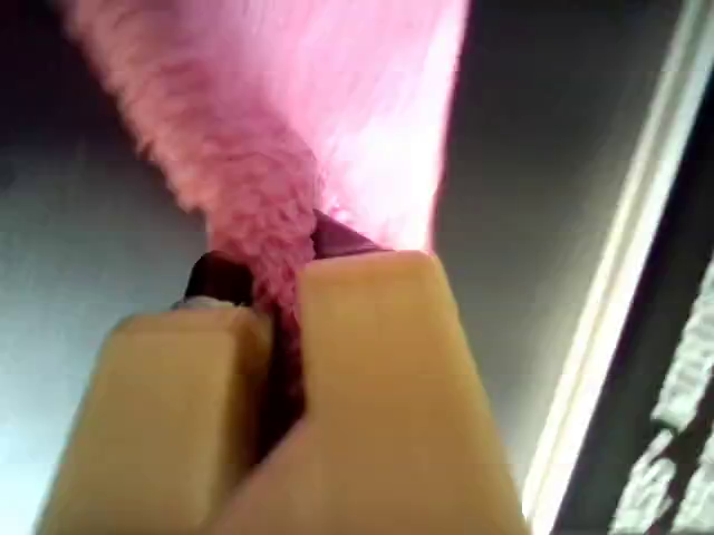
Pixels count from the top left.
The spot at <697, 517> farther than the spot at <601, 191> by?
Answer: Approximately 64 mm.
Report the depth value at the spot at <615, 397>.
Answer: Approximately 498 mm.
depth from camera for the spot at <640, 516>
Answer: About 495 mm from the camera.
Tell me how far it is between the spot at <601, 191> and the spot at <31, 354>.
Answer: I get 360 mm.
